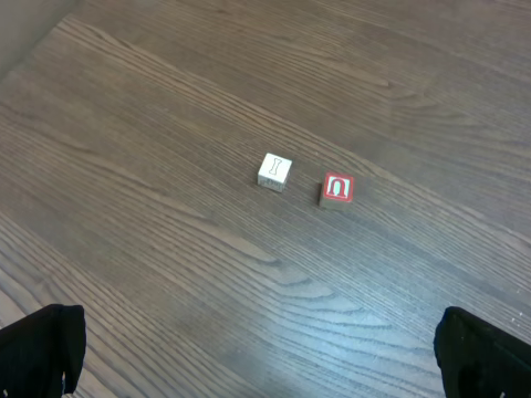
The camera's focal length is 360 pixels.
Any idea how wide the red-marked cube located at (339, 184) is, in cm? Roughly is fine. Somewhere near 3 cm.
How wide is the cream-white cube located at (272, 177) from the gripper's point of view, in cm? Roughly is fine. The cream-white cube located at (272, 177): about 3 cm.
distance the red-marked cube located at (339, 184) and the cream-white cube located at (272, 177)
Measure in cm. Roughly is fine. About 7 cm, straight-line.
